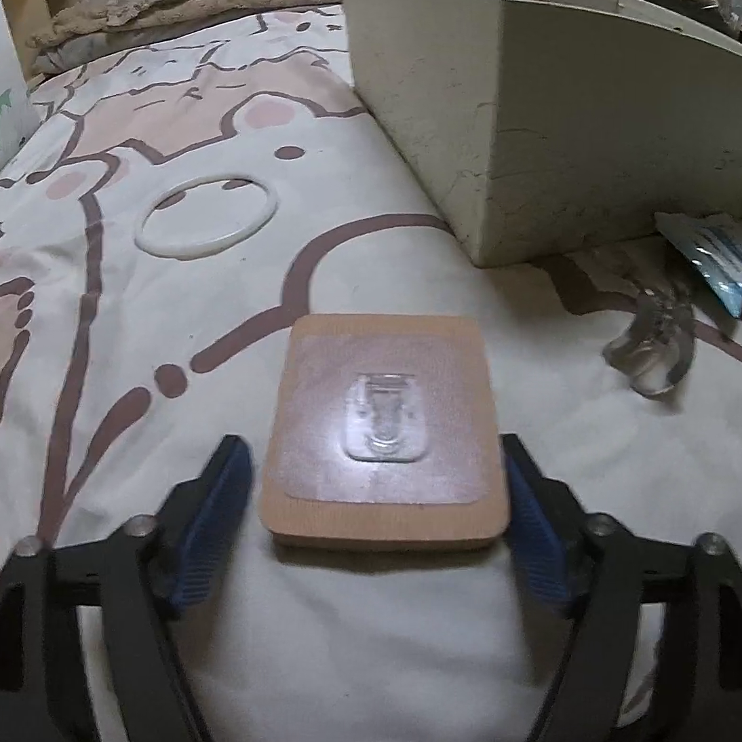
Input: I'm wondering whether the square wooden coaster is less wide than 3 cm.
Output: nope
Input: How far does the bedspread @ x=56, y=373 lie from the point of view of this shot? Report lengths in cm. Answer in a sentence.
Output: The scene depth at the bedspread is 13.6 cm.
